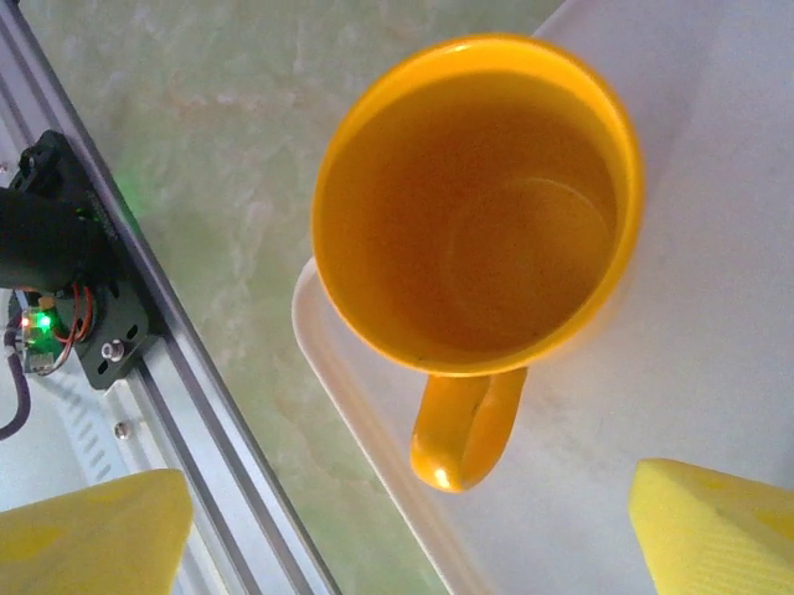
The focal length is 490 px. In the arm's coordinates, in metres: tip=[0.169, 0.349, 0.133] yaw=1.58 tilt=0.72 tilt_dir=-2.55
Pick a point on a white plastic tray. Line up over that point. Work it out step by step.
White plastic tray: at (682, 371)
Where the gripper would land: (478, 451)
Gap right in the picture ≈ 0.055 m
Gap up in the picture ≈ 0.019 m
Picture right, in the arm's axes = (cos(yaw), sin(yaw)) = (cos(1.58), sin(1.58)) = (-0.009, 1.000)
Picture up, in the arm's axes = (-sin(yaw), cos(yaw)) = (-1.000, -0.009)
Move = gap right × picture right + gap up × picture up = 0.055 × (-0.009, 1.000) + 0.019 × (-1.000, -0.009) = (-0.019, 0.055) m
New position = tip + move = (0.169, 0.349) + (-0.019, 0.055) = (0.150, 0.404) m
Length of the move = √((-0.019)² + 0.055²) = 0.058 m
Already lined up (within 0.02 m)? 0.058 ≥ 0.02, so no
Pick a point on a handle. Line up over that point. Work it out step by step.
Handle: at (467, 414)
Where the gripper would land: (478, 451)
Gap right in the picture ≈ -0.002 m
Gap up in the picture ≈ 0.010 m
Picture right, in the arm's axes = (cos(yaw), sin(yaw)) = (cos(1.58), sin(1.58)) = (-0.009, 1.000)
Picture up, in the arm's axes = (-sin(yaw), cos(yaw)) = (-1.000, -0.009)
Move = gap right × picture right + gap up × picture up = -0.002 × (-0.009, 1.000) + 0.010 × (-1.000, -0.009) = (-0.010, -0.002) m
New position = tip + move = (0.169, 0.349) + (-0.010, -0.002) = (0.159, 0.347) m
Length of the move = √((-0.010)² + (-0.002)²) = 0.010 m
Already lined up (within 0.02 m)? 0.010 < 0.02, so yes
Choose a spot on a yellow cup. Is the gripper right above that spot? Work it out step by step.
Yellow cup: at (478, 205)
Where the gripper would land: (478, 451)
Gap right in the picture ≈ -0.012 m
Gap up in the picture ≈ 0.088 m
Picture right, in the arm's axes = (cos(yaw), sin(yaw)) = (cos(1.58), sin(1.58)) = (-0.009, 1.000)
Picture up, in the arm's axes = (-sin(yaw), cos(yaw)) = (-1.000, -0.009)
Move = gap right × picture right + gap up × picture up = -0.012 × (-0.009, 1.000) + 0.088 × (-1.000, -0.009) = (-0.088, -0.013) m
New position = tip + move = (0.169, 0.349) + (-0.088, -0.013) = (0.081, 0.336) m
Length of the move = √((-0.088)² + (-0.013)²) = 0.089 m
Lined up (within 0.02 m)? 0.089 ≥ 0.02, so no
